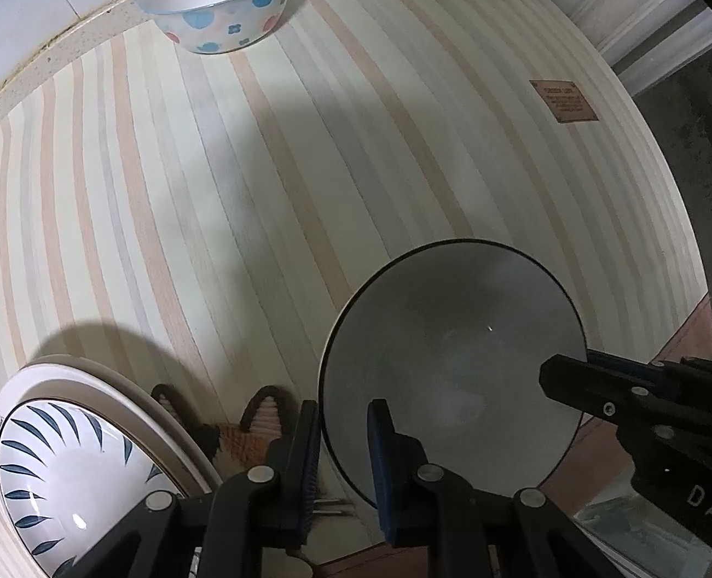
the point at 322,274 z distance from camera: 19.0 centimeters
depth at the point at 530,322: 13.8 centimeters
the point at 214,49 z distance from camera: 19.5 centimeters
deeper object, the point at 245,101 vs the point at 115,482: The point at 245,101
